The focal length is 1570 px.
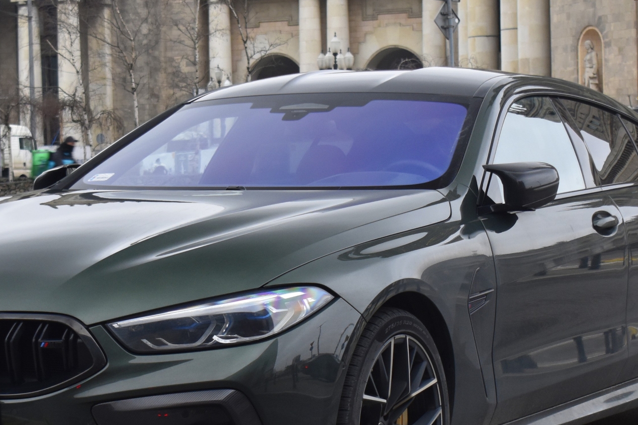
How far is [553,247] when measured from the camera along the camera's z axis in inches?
217

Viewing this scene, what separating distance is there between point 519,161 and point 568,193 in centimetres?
35

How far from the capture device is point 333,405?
14.1 feet

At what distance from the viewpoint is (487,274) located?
201 inches

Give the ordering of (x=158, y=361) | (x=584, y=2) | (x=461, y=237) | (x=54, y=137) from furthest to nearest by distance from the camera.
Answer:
1. (x=54, y=137)
2. (x=584, y=2)
3. (x=461, y=237)
4. (x=158, y=361)

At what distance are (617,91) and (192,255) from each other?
43641mm

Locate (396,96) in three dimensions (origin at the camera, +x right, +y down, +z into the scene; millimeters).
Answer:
(283, -422, 5761)

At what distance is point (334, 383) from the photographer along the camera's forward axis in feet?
14.1

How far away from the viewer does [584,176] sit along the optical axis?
609 cm

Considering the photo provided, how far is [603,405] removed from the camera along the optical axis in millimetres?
5903

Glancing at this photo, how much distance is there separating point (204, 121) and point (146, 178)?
15.6 inches

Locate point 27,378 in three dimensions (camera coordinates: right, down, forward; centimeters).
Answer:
(-77, 44, 413)

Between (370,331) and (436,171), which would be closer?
(370,331)

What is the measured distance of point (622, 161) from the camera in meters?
6.50

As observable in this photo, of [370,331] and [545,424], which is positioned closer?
[370,331]

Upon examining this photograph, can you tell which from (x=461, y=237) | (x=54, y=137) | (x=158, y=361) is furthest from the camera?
(x=54, y=137)

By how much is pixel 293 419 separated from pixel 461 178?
54.9 inches

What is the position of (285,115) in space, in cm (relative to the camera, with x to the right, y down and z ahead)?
(-12, -35, 576)

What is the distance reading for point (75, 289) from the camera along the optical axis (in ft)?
13.8

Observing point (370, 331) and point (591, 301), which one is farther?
point (591, 301)

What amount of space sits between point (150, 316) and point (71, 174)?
205cm

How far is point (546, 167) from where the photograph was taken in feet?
17.4

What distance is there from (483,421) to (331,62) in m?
36.8
